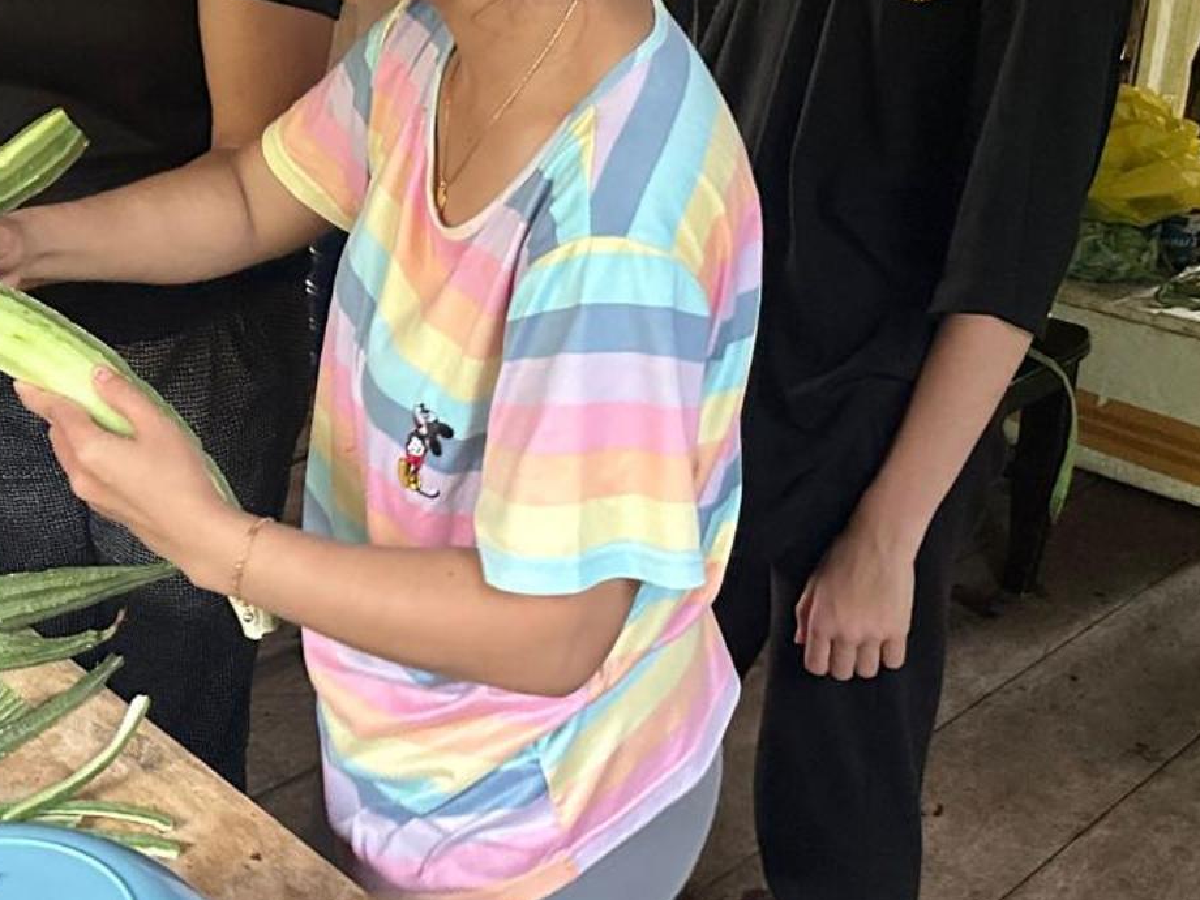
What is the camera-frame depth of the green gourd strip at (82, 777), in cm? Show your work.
Edge pixels: (5, 822), (145, 704)
Actual size across the view ≈ 13.2 cm
Size in pixels = √((145 - 5)² + (822 - 704)²) = 183 px
Focal length ≈ 1810 px
Distance = focal length · actual size / size in pixels = 1810 · 13.2 / 183 = 130.6 cm
